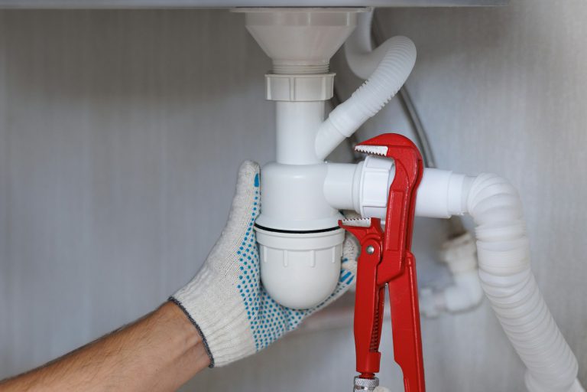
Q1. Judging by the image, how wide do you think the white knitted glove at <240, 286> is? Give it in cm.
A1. 11.4 cm.

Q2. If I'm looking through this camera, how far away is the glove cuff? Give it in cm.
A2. 87.4 cm.

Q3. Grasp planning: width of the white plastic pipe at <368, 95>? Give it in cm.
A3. 2.4 cm.

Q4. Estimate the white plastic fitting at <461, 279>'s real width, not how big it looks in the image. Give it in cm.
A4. 5.6 cm.

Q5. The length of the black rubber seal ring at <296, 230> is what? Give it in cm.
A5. 6.9 cm.

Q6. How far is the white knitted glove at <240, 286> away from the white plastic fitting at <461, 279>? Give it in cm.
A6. 23.2 cm.

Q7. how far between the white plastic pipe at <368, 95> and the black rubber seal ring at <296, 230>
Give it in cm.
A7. 12.3 cm.

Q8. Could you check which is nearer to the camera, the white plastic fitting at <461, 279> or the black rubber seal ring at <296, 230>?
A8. The black rubber seal ring.

